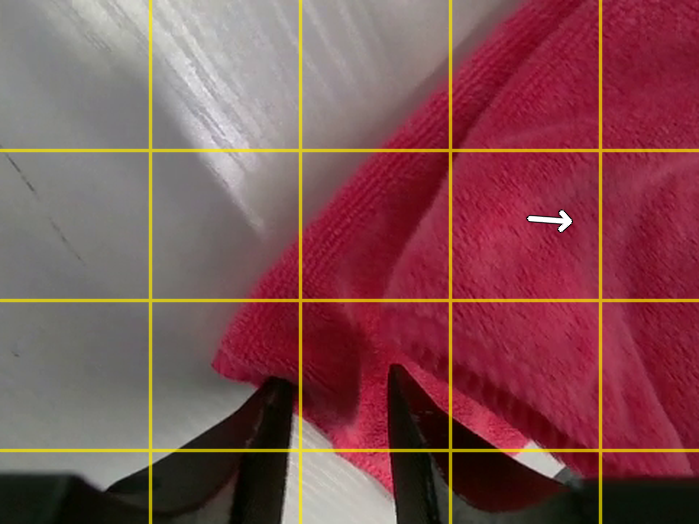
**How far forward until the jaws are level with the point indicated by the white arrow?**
The remaining forward travel before the fingers are even with the point indicated by the white arrow is 0.022 m.

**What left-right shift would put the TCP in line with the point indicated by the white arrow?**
Taken left-right from the claw, the point indicated by the white arrow is located 0.061 m right.

